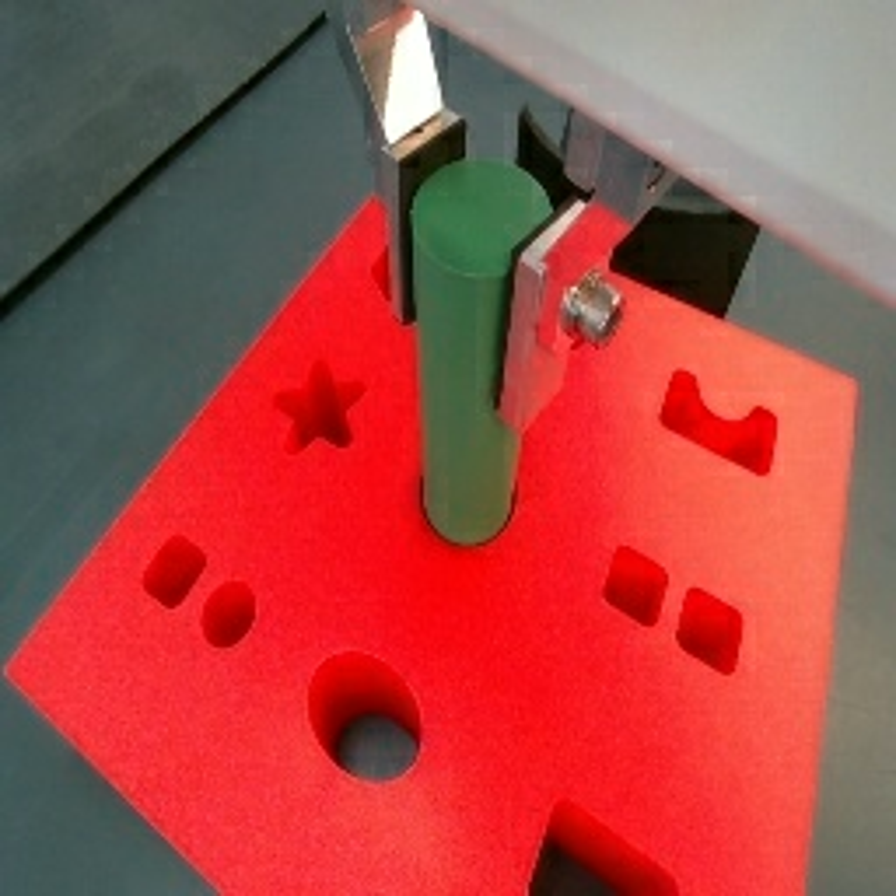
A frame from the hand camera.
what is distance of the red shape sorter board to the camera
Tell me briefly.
Depth: 17.3 cm.
